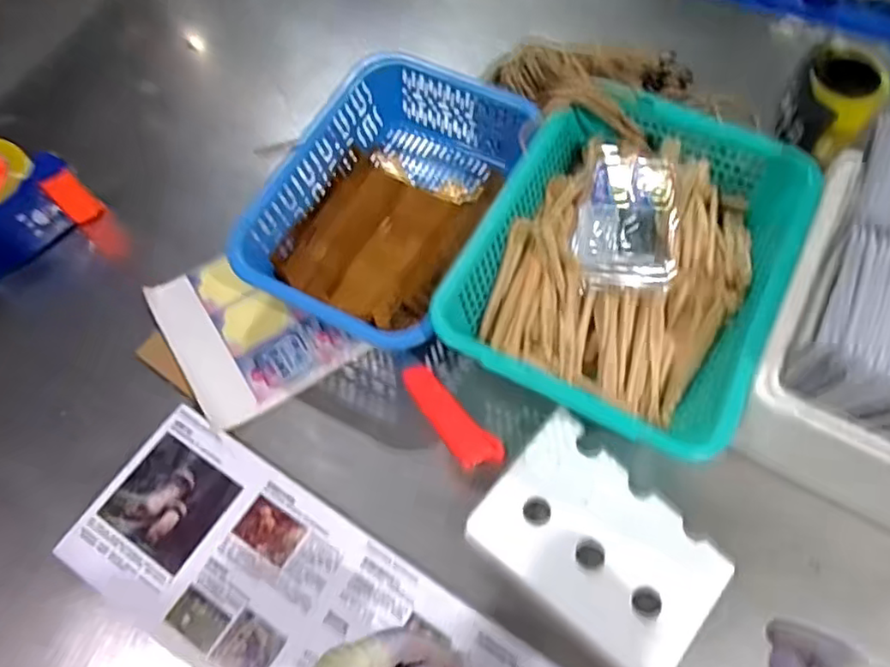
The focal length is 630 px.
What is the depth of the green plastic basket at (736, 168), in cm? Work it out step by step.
Edges: (692, 108), (567, 408)
Physical size ≈ 32.1 cm
Apparent size = √((692 - 567)² + (408 - 108)²) = 325 px
Depth = focal length · physical size / apparent size = 630 · 32.1 / 325 = 62.2 cm
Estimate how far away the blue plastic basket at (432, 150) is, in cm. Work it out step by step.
Edges: (440, 66), (315, 319)
Physical size ≈ 30.5 cm
Apparent size = √((440 - 315)² + (319 - 66)²) = 282 px
Depth = focal length · physical size / apparent size = 630 · 30.5 / 282 = 68.1 cm
